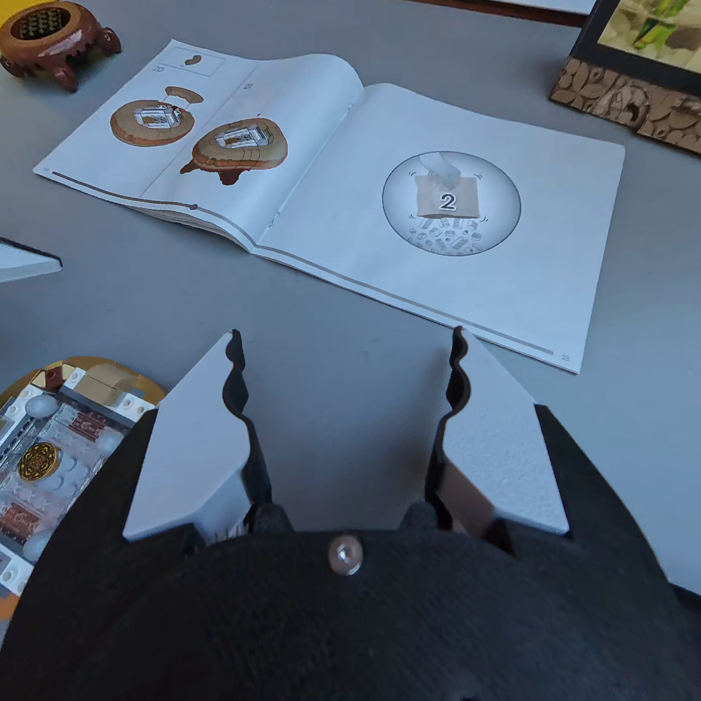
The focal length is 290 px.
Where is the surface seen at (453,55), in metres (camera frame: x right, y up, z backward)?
(0.086, 0.247, -0.246)

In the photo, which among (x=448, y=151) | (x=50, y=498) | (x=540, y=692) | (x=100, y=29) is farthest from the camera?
(x=100, y=29)

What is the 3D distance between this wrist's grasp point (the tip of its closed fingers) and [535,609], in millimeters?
124

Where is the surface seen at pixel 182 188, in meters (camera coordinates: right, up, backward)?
(-0.110, 0.106, -0.192)

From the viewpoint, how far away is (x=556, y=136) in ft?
0.683

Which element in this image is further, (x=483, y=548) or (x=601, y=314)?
(x=601, y=314)

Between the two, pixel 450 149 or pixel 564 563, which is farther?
pixel 450 149

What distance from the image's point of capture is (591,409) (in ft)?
0.472

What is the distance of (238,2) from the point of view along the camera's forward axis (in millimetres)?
291

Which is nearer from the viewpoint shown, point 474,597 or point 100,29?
point 474,597

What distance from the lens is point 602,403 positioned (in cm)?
14.5

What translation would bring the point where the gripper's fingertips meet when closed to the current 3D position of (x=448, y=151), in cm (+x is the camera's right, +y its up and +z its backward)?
(7.1, 12.7, -5.4)

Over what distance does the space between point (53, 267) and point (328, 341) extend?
0.131 m

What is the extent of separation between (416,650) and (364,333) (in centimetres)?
13.3

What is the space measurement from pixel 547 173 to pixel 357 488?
0.759 ft

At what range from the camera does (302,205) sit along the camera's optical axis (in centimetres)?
19.6

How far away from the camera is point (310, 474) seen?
0.140 metres

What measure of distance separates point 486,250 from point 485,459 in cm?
14.7

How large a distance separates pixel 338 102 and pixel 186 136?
117 mm

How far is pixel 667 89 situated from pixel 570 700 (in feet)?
1.000

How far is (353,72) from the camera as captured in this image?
0.227m

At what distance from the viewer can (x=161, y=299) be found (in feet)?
0.578

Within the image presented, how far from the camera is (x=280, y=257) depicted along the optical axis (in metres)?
0.181

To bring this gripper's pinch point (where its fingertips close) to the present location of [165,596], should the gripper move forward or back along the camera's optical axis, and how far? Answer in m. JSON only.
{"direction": "back", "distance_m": 0.108}

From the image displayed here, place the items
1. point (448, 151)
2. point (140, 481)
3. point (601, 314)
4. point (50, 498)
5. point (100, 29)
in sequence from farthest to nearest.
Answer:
point (100, 29) → point (448, 151) → point (601, 314) → point (50, 498) → point (140, 481)

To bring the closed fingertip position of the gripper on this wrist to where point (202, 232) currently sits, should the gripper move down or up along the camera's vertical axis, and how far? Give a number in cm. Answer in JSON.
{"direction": "up", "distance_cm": 6.4}

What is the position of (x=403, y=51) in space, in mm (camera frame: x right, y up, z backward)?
(45, 256, -252)
